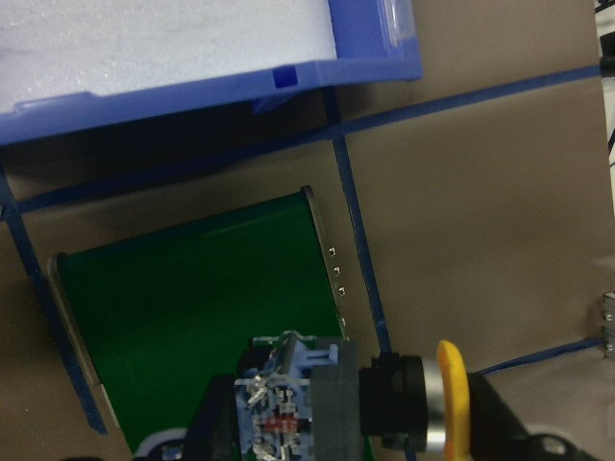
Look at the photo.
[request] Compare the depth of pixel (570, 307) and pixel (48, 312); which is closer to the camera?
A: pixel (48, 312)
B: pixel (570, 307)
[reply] A: pixel (48, 312)
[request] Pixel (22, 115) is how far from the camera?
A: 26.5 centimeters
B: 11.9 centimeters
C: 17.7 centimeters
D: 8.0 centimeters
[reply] C: 17.7 centimeters
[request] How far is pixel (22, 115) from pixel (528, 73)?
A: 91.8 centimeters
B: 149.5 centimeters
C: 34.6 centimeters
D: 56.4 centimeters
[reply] C: 34.6 centimeters
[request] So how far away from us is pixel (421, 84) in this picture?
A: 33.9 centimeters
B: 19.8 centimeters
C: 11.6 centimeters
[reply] A: 33.9 centimeters
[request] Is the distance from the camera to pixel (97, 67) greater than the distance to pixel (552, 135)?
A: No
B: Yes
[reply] A: No
